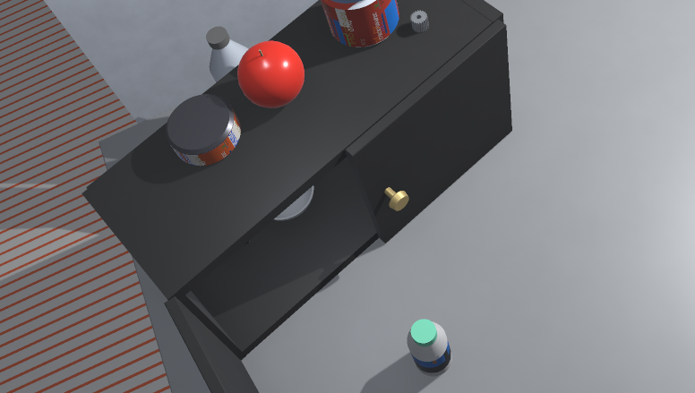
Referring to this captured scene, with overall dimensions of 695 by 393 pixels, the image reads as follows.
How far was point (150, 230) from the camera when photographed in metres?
0.96

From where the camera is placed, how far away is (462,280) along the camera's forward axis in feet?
3.66

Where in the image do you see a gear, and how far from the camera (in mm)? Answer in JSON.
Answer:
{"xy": [419, 21], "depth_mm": 1008}

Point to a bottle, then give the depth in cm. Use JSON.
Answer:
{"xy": [429, 347], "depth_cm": 98.9}

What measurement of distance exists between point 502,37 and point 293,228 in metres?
0.40

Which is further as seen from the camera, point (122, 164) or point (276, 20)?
point (276, 20)

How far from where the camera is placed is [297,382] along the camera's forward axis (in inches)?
43.06

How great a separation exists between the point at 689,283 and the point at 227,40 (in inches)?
26.88

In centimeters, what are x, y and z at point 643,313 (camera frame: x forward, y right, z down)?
(104.5, 37.1, 14.7)

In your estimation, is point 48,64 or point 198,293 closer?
point 198,293

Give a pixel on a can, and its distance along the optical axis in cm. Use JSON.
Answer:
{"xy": [203, 130], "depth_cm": 97.4}

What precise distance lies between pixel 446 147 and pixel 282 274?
0.938ft

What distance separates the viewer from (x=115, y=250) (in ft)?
6.63

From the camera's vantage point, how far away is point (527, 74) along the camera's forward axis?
1250mm

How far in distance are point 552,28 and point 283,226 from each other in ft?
1.69

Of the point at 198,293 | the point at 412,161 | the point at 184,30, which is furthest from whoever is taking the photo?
the point at 184,30

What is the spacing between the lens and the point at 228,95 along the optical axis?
1.04 m

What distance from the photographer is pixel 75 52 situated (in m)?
2.37

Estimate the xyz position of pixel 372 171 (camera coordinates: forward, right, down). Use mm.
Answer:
(1009, 30, -30)

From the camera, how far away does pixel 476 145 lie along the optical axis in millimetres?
1158
